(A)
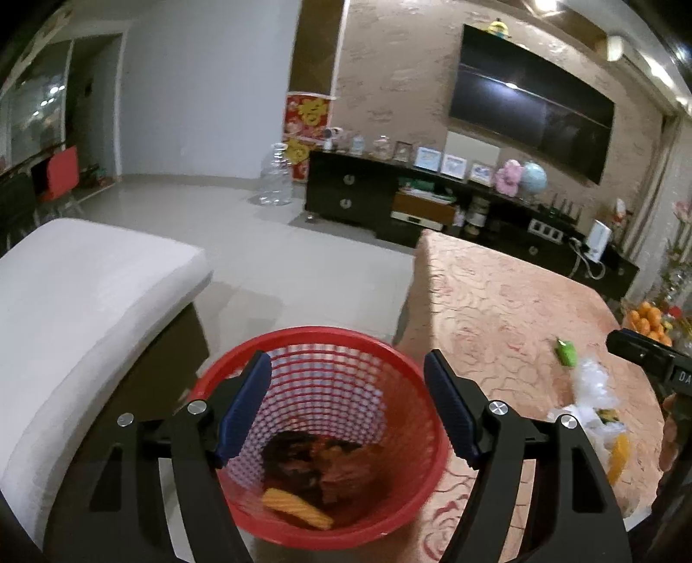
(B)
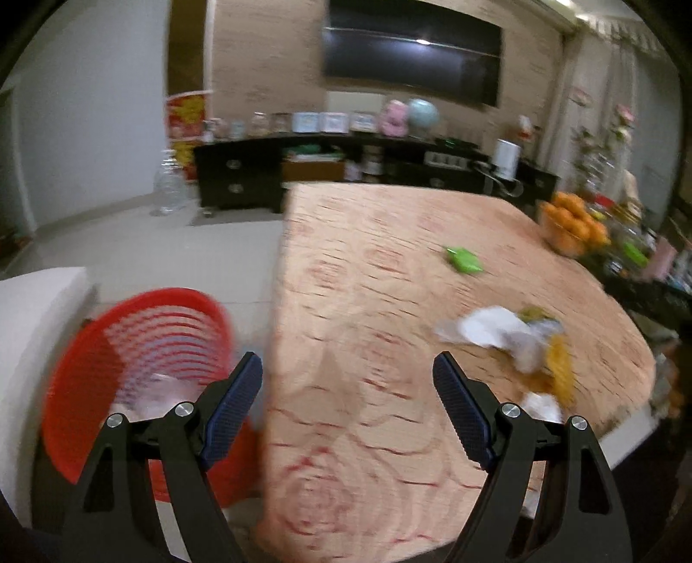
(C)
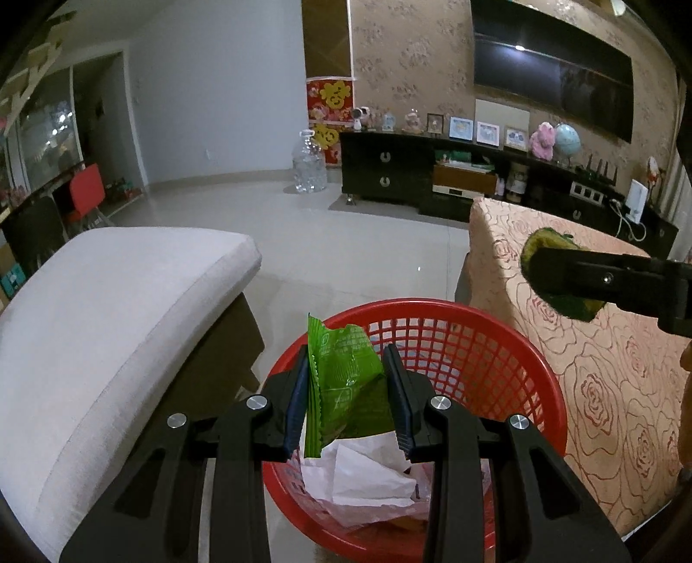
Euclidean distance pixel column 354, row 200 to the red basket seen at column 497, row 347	57.0 inches.
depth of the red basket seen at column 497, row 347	7.7 inches.
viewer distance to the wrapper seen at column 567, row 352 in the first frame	13.4 inches.
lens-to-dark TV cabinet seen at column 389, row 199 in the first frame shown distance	54.8 inches.
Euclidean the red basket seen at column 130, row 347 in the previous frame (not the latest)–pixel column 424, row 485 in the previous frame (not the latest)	12.5 inches.
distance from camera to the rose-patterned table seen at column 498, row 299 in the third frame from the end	18.6 inches.
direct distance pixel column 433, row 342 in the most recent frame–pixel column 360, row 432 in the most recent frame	6.1 inches.
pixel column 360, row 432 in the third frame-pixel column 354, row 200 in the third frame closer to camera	Pixel column 360, row 432 in the third frame.
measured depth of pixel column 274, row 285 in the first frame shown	41.7 inches.
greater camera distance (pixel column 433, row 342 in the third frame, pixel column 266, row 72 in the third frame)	Pixel column 266, row 72 in the third frame.
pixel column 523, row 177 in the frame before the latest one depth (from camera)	55.3 inches.
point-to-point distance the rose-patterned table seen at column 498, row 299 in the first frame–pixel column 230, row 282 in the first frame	37.9 inches.
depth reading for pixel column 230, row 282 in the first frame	40.8 inches.
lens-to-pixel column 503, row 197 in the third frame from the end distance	47.0 inches.
